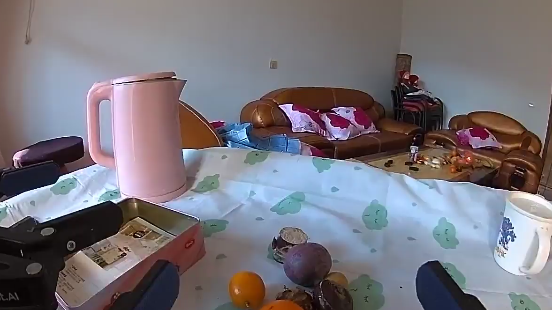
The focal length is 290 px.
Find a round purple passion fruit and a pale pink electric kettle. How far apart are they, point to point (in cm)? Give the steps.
Round purple passion fruit: at (307, 263), depth ≈ 28.3 cm
Pale pink electric kettle: at (148, 156), depth ≈ 45.1 cm
Gap across the image ≈ 29.6 cm
Depth gap = 45.1 − 28.3 = 16.8 cm
Total distance = √(gap across the image² + depth gap²) = √(29.6² + 16.8²) = 34.0 cm
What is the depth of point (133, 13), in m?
1.902
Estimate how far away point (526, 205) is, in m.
0.309
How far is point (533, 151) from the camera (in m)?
2.642
